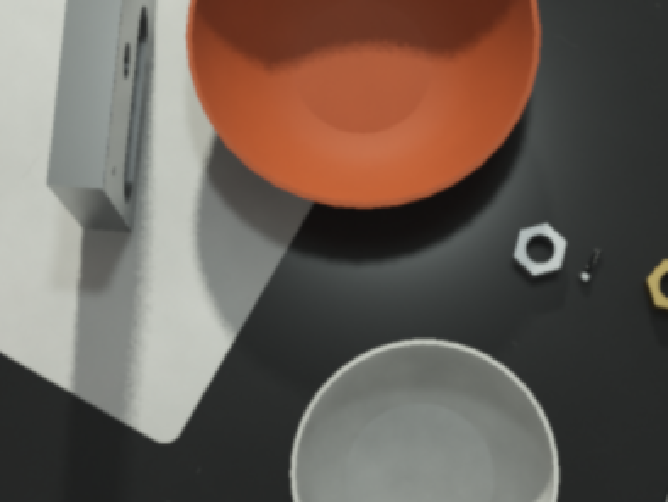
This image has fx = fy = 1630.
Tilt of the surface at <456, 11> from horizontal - 40°
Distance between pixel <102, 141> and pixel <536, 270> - 0.248 metres
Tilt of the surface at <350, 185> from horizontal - 55°
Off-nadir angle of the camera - 10°
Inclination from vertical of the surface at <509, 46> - 31°
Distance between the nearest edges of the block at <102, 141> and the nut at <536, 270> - 0.211 metres
